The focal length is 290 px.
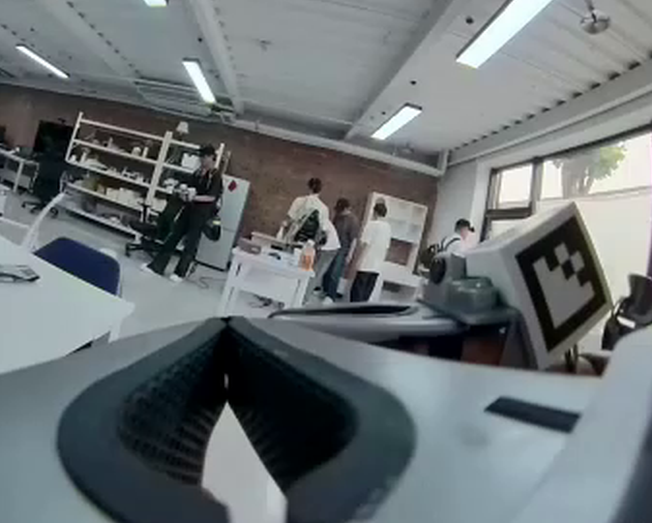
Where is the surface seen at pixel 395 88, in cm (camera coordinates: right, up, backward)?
(84.4, 174.5, -284.4)

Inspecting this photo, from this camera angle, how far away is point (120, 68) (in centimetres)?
303.1

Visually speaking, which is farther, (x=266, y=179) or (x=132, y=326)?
(x=266, y=179)

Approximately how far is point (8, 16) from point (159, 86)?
2.726 metres

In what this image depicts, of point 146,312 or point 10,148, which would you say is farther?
point 10,148

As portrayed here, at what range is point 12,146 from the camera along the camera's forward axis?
2915mm

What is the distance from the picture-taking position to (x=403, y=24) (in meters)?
2.035

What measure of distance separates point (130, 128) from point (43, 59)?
1935 millimetres

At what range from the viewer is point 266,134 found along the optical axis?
14.711 feet

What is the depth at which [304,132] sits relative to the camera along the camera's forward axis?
458.2 cm

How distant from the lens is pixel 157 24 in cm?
213.2

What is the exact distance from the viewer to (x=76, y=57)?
9.079 feet

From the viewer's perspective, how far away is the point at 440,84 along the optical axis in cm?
293.1

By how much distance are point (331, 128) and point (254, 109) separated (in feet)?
4.461

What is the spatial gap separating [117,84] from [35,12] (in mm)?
1929

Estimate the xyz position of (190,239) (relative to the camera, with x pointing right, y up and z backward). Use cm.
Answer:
(-165.4, 22.1, -338.8)

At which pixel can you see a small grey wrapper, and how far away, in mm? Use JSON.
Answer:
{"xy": [8, 272], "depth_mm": 443}

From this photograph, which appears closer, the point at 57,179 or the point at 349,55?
the point at 349,55
